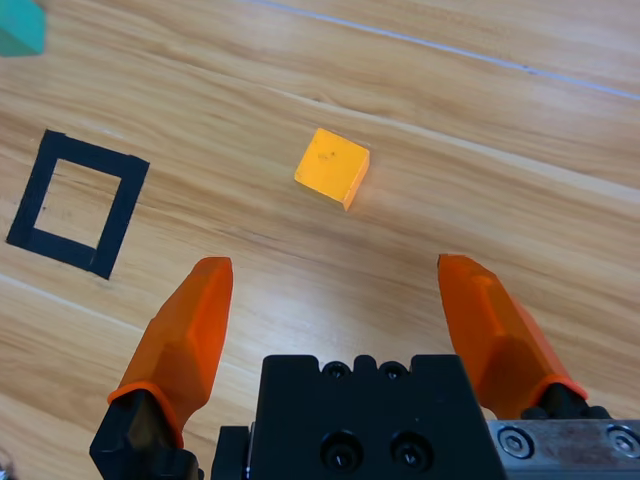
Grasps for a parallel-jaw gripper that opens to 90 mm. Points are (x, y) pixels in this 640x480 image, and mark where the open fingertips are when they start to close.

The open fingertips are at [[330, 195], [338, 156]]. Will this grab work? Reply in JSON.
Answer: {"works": false, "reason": "too_narrow"}

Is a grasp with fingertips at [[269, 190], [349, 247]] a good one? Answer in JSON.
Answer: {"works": false, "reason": "slips"}

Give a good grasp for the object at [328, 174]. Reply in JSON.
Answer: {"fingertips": [[298, 157], [371, 193]]}

